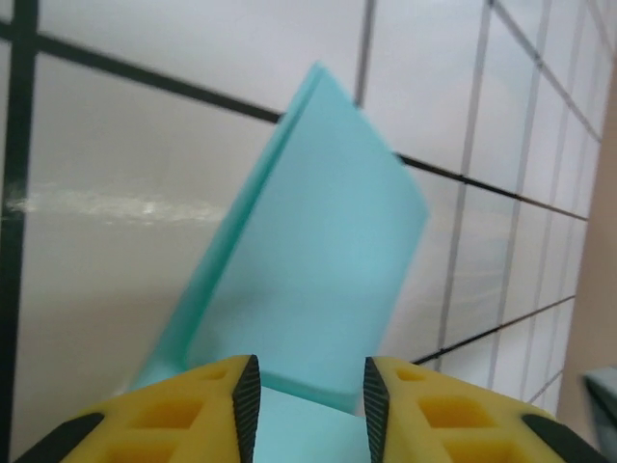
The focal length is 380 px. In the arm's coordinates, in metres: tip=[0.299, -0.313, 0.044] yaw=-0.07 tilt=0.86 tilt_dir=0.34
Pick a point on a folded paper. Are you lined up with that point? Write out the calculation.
Folded paper: at (318, 251)
Spot straight below the gripper: (236, 336)
Error right in the image: about 0.035 m
Error up in the image: about 0.021 m
Image right, in the arm's axes = (cos(yaw), sin(yaw)) = (cos(-0.07), sin(-0.07)) = (0.998, -0.070)
Image up, in the arm's axes = (-sin(yaw), cos(yaw)) = (0.070, 0.998)
Move = error right * image right + error up * image up = 0.035 * (0.998, -0.070) + 0.021 * (0.070, 0.998) = (0.036, 0.019) m
Target = tip + move = (0.299, -0.313) + (0.036, 0.019) = (0.335, -0.294) m
Length of the move = sqrt(0.036^2 + 0.019^2) = 0.041 m
Lined up (within 0.02 m)? 0.041 >= 0.02, so no
